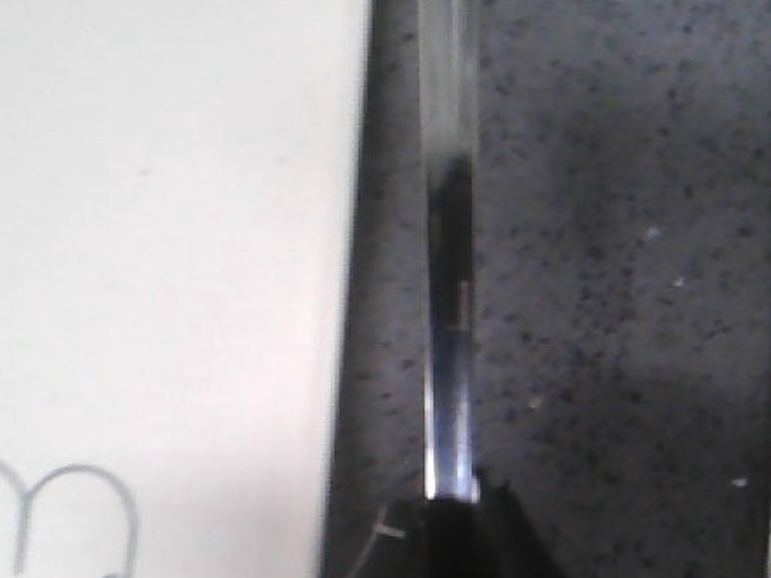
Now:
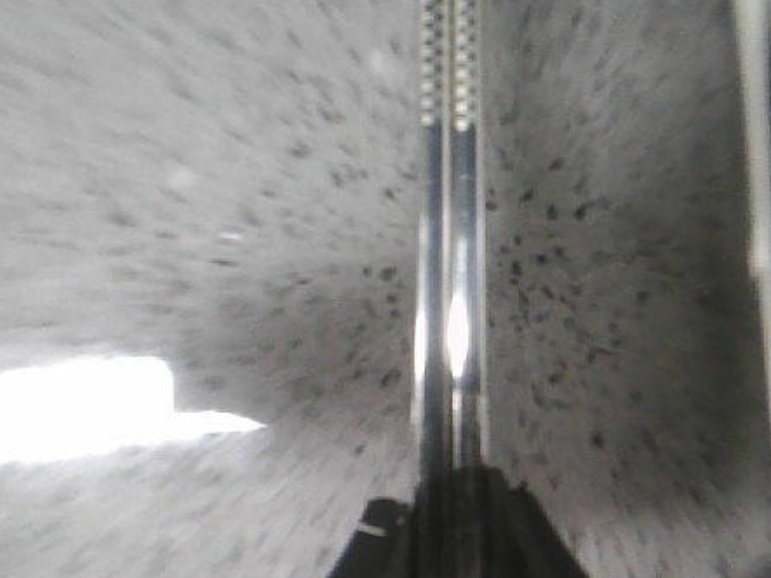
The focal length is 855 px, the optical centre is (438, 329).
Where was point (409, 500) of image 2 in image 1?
on the gripper
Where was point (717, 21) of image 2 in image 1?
out of view
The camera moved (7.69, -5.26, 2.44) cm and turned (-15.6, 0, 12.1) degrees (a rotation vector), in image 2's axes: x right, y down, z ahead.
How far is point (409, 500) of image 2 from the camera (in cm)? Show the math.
In image 1: it moves with the camera, so can't triangulate
Estimated depth ≈ 15.6 cm
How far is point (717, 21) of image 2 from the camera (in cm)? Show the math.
In image 1: out of view, so can't triangulate
Estimated depth ≈ 13.8 cm
